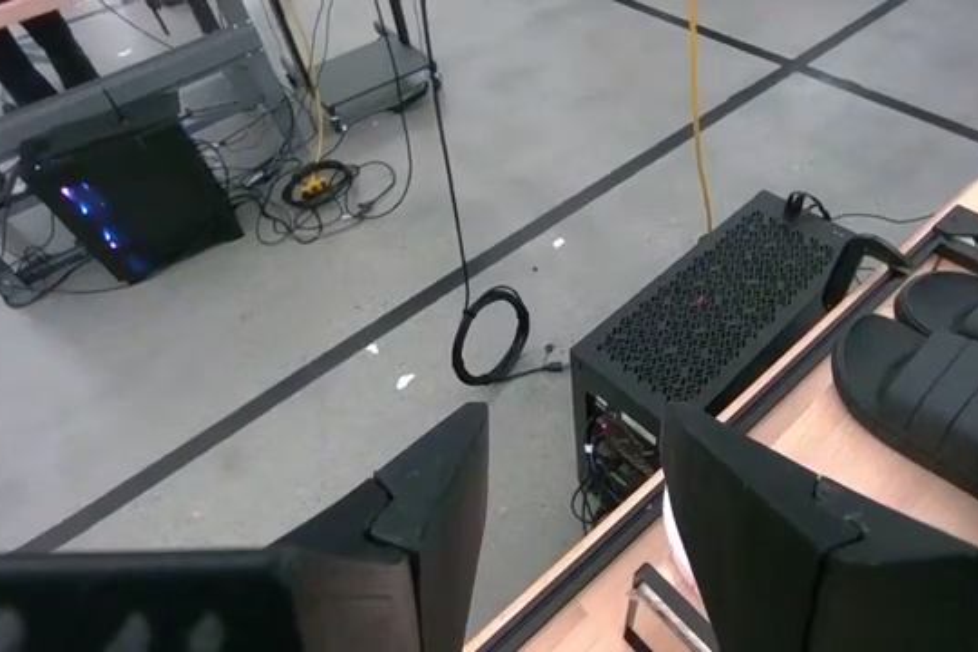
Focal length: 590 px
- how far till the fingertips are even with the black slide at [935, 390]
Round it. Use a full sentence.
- The fingertips would draw level with the black slide at [935, 390] after a forward move of 11 inches.
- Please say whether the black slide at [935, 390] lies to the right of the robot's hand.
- Yep.
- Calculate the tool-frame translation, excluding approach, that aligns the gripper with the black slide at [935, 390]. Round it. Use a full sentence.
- Aligning the claw with the black slide at [935, 390] in the gripper's frame takes 11 inches right and 5 inches down.
